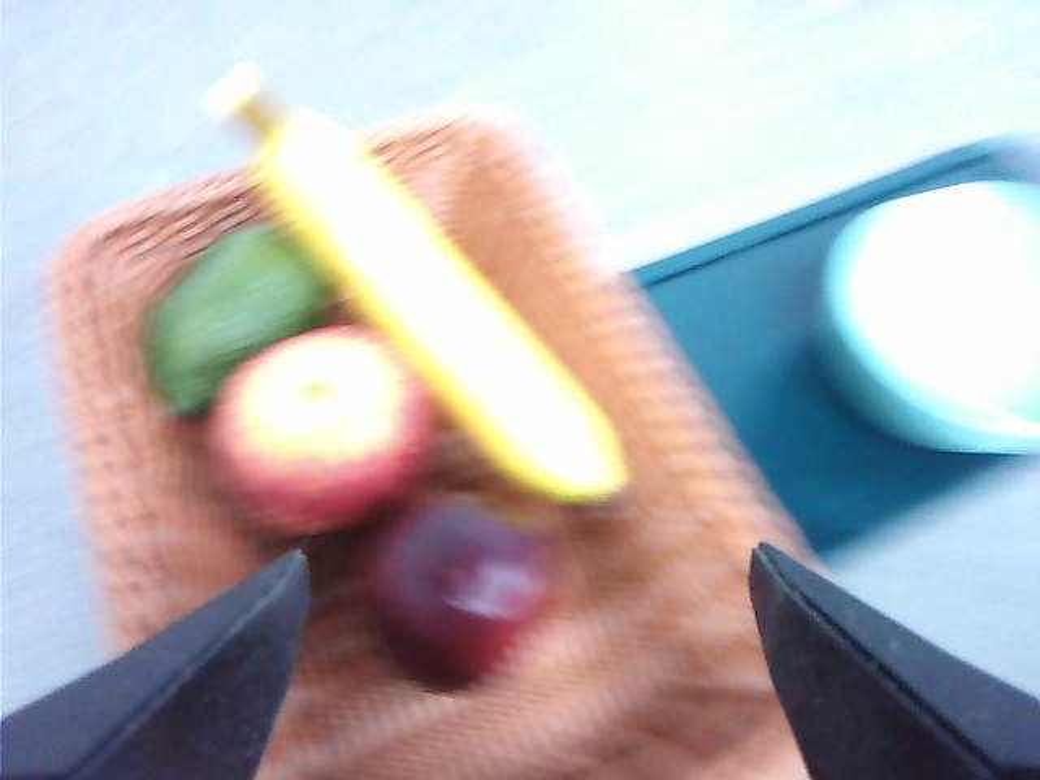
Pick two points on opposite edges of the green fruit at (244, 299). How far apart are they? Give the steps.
True size ~ 7.2 cm
Edges: (150, 372), (303, 254)
Apparent size = sqrt((303 - 150)**2 + (372 - 254)**2) = 193 px
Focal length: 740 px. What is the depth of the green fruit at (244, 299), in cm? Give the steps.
Distance from the camera = focal length * true size / apparent size = 740 * 7.2 / 193 = 27.6 cm
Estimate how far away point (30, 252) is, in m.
0.361
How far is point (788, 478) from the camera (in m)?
0.315
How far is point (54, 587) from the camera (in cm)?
28.5
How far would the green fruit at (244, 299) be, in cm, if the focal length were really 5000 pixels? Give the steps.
Distance from the camera = focal length * true size / apparent size = 5000 * 7.2 / 193 = 186.5 cm
